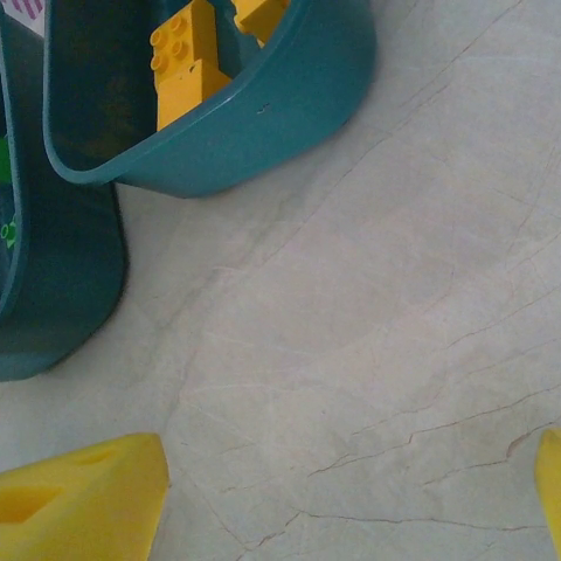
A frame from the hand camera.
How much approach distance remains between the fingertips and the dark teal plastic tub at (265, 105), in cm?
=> 10.9
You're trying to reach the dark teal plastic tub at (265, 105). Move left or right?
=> left
